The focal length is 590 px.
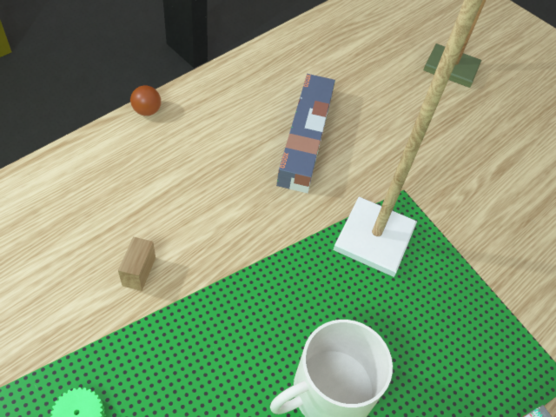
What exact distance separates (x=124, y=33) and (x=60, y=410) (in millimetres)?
1616

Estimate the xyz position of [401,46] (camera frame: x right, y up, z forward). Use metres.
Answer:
(0.209, 0.273, 0.999)

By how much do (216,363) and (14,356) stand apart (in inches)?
8.58

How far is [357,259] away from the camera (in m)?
0.74

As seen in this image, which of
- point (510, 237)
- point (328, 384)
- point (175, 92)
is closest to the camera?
point (328, 384)

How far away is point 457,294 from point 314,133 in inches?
11.15

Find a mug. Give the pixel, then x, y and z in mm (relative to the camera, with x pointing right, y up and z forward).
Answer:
(339, 373), at (68, -183, 657)

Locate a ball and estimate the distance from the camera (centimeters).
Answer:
(145, 101), 82.5 centimeters

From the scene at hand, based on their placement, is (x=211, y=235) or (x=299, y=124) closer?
(x=211, y=235)

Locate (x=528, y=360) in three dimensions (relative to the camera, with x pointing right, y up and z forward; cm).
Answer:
(29.2, -17.8, 69.0)

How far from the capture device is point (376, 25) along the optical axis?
102.5cm

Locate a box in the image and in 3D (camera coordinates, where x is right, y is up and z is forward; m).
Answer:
[306,134], at (0.039, 0.102, 0.815)

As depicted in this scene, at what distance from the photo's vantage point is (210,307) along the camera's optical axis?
0.69m

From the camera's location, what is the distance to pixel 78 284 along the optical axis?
2.283ft

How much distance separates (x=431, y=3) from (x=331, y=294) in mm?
634

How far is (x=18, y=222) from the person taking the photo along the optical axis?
2.417 feet

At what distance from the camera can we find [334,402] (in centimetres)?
55.9

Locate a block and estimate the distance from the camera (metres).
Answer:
(136, 263), 0.676 metres

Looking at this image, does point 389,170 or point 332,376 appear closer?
point 332,376

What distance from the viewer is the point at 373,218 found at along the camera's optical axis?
0.77 metres

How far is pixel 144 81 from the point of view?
6.085 ft
